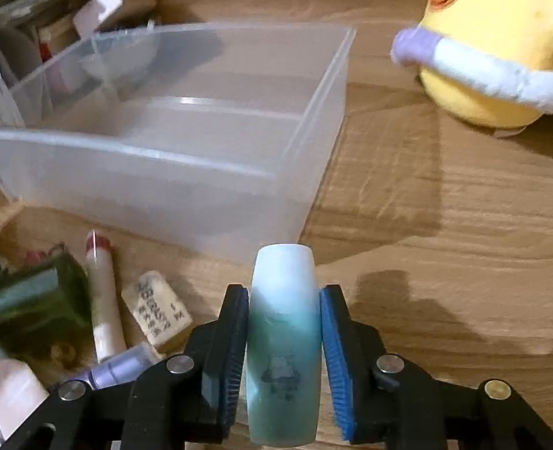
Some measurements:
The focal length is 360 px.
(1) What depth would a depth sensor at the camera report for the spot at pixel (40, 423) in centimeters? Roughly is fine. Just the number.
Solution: 5
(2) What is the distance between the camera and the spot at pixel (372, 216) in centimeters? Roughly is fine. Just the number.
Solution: 20
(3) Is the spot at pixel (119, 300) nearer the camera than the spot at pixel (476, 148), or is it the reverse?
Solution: spot at pixel (119, 300)
